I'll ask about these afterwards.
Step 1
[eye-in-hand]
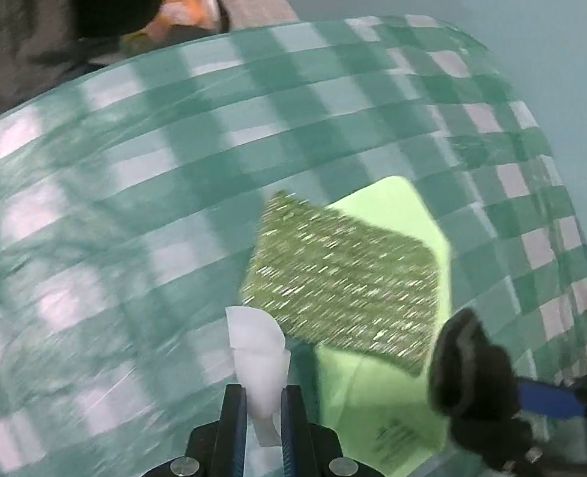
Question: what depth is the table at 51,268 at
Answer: 16.8 centimeters

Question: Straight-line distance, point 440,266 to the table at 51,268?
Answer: 23.2 centimeters

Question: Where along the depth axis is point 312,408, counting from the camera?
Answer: 18.4 centimeters

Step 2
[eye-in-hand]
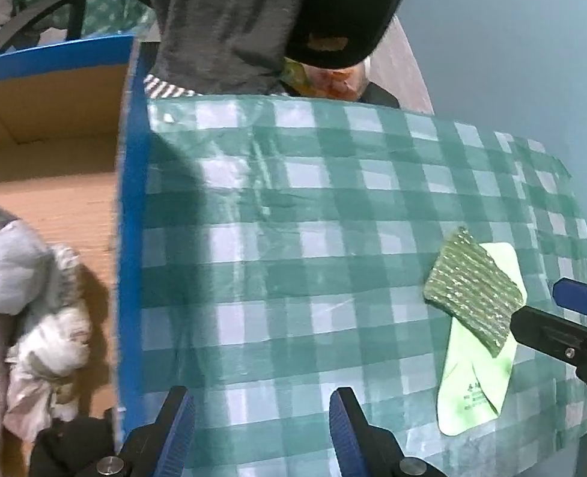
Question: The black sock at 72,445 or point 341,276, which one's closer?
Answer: The black sock at 72,445

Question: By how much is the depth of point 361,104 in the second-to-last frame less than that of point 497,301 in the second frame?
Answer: 5.8 centimeters

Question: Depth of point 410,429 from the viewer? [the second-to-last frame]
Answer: 19.4 centimeters

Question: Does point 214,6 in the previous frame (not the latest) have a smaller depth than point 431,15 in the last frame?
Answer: Yes

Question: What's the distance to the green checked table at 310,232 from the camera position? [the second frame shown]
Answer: 29.2 centimeters

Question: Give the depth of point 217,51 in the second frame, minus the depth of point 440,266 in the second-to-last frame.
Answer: 32.1 centimeters

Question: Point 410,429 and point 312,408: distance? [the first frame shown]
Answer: 6.7 centimeters

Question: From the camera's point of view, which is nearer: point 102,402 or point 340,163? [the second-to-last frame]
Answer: Point 102,402

